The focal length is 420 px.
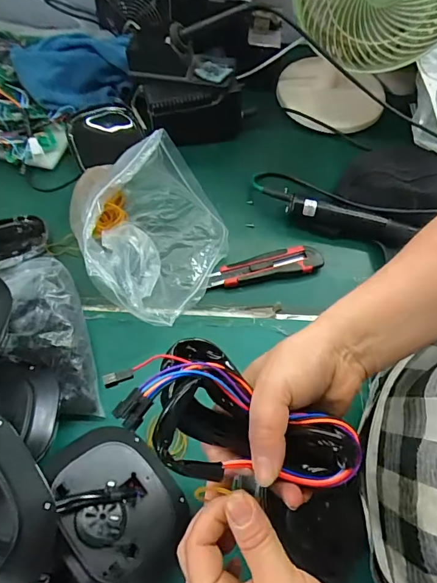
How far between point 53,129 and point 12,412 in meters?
0.458

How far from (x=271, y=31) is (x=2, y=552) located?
30.75 inches

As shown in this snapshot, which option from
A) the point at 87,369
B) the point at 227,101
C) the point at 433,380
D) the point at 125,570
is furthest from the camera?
the point at 227,101

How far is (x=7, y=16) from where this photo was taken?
813mm

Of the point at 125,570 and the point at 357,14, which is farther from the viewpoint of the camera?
the point at 357,14

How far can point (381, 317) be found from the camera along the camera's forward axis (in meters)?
0.293

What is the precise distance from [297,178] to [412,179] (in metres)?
0.165

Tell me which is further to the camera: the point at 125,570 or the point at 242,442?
the point at 125,570

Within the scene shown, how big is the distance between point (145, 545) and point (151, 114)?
1.799ft

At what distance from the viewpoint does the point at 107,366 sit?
50.2 cm

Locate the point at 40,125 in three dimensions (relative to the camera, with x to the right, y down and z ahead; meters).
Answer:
(-0.278, -0.259, 0.658)

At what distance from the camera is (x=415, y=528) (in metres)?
0.284

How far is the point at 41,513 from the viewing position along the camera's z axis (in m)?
0.309

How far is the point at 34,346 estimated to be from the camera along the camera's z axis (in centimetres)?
44.8

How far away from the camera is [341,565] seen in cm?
36.2

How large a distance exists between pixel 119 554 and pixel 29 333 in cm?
22.9

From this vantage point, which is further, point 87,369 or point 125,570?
point 87,369

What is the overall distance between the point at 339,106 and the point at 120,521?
0.702 meters

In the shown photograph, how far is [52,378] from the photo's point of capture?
451 millimetres

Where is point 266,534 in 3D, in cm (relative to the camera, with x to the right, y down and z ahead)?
(2.7, 13.6, 23.7)

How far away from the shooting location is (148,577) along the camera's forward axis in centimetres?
36.2

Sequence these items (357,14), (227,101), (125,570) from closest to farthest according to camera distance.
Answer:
(125,570)
(357,14)
(227,101)

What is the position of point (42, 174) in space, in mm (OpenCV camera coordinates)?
(-269, -178, 644)
